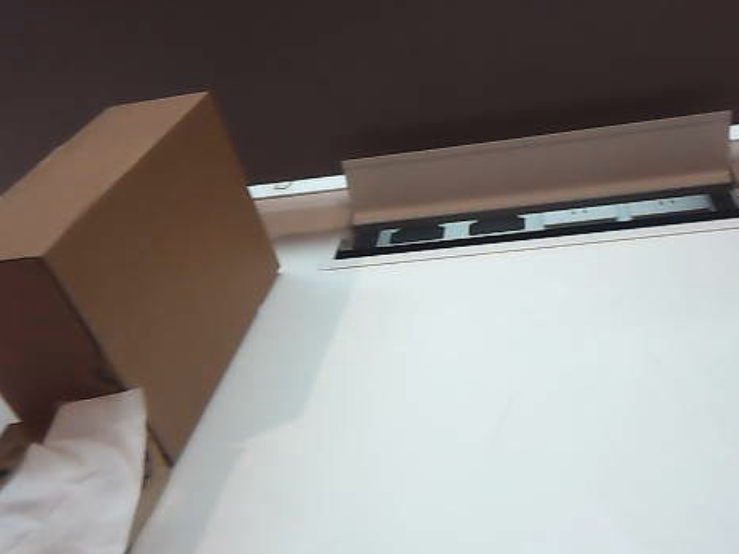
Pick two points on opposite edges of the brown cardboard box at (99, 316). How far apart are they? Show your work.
True span ≈ 24.1 cm
Edge pixels: (1, 395), (249, 197)
Apparent span = √((249 - 1)² + (395 - 197)²) = 317 px
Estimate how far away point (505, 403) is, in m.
0.490
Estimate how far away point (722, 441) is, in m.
0.434
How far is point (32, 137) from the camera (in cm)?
78.2
